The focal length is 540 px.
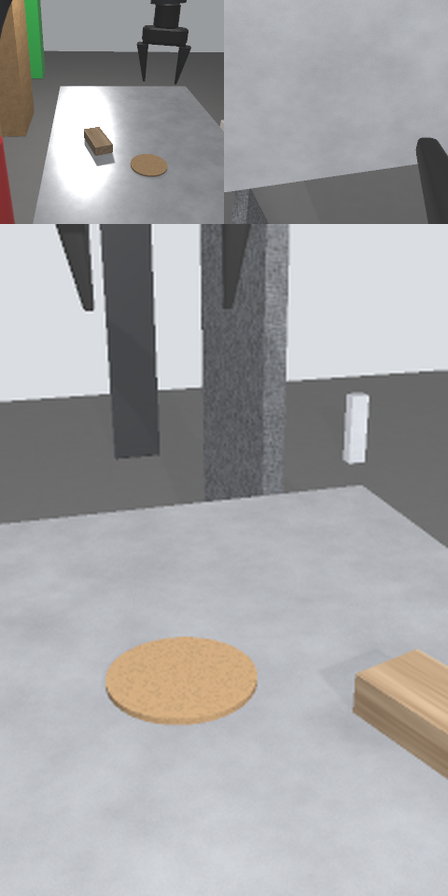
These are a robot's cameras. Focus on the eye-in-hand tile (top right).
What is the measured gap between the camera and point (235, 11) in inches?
14.42

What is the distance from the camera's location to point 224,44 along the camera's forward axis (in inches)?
15.20

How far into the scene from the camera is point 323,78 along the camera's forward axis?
1.356 ft

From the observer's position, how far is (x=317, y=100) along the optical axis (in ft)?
1.411

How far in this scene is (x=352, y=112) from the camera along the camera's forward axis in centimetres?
44.1
